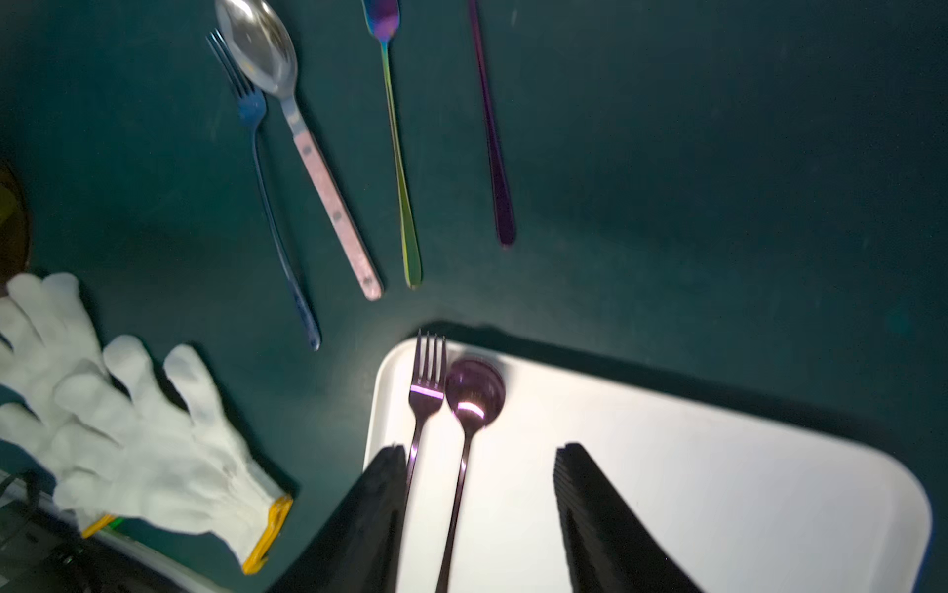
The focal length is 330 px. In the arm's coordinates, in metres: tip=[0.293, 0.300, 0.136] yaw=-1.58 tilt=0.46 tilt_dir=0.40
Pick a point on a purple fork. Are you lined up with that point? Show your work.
Purple fork: pixel (498, 178)
Going straight down, the gripper lands at: (517, 360)
Gap right in the image ≈ -0.014 m
Gap up in the image ≈ 0.109 m
Image right, in the arm's axes = (cos(yaw), sin(yaw)) = (cos(-1.58), sin(-1.58)) = (-0.009, -1.000)
Image up, in the arm's axes = (-sin(yaw), cos(yaw)) = (1.000, -0.009)
Move = gap right × image right + gap up × image up = -0.014 × (-0.009, -1.000) + 0.109 × (1.000, -0.009) = (0.109, 0.013) m
Goal = tip + move = (0.293, 0.300) + (0.109, 0.013) = (0.402, 0.313) m
Distance to move = √(0.109² + 0.013²) = 0.110 m
Lined up (within 0.02 m)? 0.110 ≥ 0.02, so no
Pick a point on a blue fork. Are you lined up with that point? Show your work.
Blue fork: pixel (252, 104)
Going straight down, the gripper lands at: (517, 360)
Gap right in the image ≈ -0.194 m
Gap up in the image ≈ 0.163 m
Image right, in the arm's axes = (cos(yaw), sin(yaw)) = (cos(-1.58), sin(-1.58)) = (-0.009, -1.000)
Image up, in the arm's axes = (-sin(yaw), cos(yaw)) = (1.000, -0.009)
Move = gap right × image right + gap up × image up = -0.194 × (-0.009, -1.000) + 0.163 × (1.000, -0.009) = (0.165, 0.193) m
Goal = tip + move = (0.293, 0.300) + (0.165, 0.193) = (0.458, 0.493) m
Distance to move = √(0.165² + 0.193²) = 0.254 m
Lined up (within 0.02 m)? 0.254 ≥ 0.02, so no
